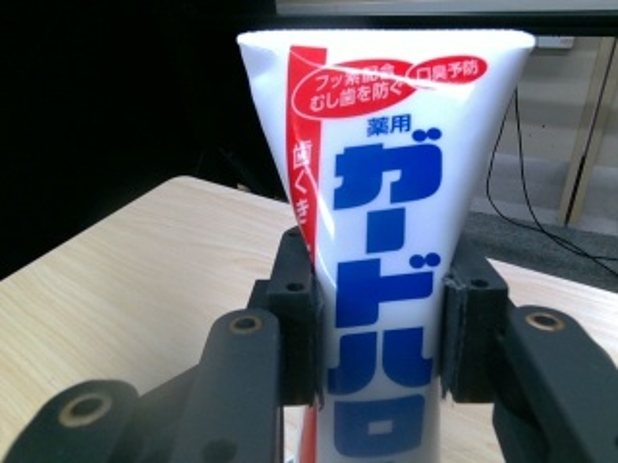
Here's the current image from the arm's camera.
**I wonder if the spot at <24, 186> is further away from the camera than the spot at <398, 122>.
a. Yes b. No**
a

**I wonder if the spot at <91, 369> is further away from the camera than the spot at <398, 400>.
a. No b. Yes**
b

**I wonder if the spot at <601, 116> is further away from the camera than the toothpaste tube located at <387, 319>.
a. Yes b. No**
a

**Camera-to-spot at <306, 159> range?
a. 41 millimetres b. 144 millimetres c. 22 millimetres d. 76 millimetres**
d

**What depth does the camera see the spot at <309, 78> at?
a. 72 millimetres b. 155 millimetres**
a

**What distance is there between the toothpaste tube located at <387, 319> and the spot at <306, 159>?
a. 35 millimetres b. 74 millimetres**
a

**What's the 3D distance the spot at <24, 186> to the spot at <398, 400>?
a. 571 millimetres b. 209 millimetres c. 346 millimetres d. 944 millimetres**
d

